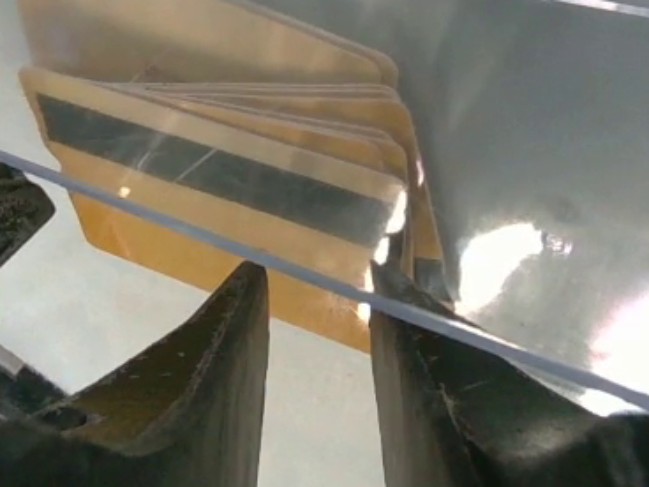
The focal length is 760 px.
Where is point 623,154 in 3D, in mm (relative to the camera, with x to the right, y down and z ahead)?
(46, -14, 117)

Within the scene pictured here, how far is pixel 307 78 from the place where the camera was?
0.136 metres

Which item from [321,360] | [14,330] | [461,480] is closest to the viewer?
[461,480]

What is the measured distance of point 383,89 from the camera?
13.2cm

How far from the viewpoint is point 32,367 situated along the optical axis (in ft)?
1.155

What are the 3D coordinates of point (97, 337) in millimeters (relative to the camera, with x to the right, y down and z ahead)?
(-84, 35, 285)

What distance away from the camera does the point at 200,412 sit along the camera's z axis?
0.078m

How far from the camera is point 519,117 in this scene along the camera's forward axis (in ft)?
0.402

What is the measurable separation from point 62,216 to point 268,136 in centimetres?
12.1

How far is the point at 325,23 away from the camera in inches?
5.14

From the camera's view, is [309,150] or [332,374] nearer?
[309,150]

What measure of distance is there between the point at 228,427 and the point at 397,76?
2.72 inches

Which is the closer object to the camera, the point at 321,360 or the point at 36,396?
the point at 321,360

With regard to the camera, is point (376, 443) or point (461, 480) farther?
point (376, 443)

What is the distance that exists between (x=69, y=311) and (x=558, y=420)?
241mm

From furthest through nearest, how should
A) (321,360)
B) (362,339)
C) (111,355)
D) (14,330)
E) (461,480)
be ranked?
(14,330) > (111,355) > (321,360) > (362,339) > (461,480)

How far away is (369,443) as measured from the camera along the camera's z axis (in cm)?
22.5

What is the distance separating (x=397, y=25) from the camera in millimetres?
123

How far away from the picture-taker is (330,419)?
0.227 m

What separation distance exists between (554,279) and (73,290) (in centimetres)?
18.4

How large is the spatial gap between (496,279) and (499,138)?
0.033m

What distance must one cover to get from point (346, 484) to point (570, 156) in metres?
0.162

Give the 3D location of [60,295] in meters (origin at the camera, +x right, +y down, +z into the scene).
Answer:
(-0.097, 0.019, 0.279)
